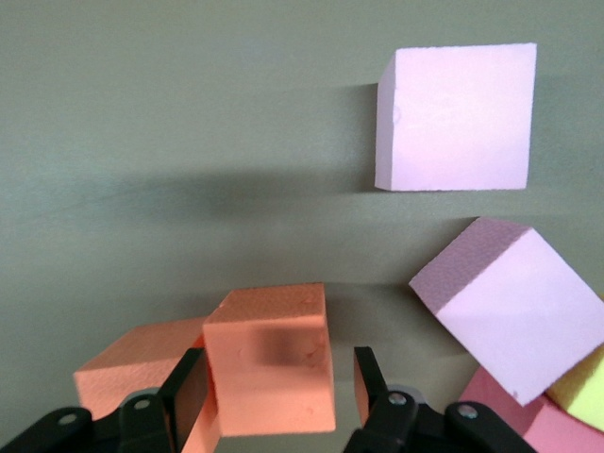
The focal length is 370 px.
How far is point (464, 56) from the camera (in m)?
0.155
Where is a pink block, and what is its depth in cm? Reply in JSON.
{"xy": [500, 288], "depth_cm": 16.6}
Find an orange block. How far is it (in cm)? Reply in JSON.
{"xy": [143, 358], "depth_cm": 18.7}
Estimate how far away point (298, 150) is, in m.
0.221
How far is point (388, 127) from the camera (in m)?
0.176
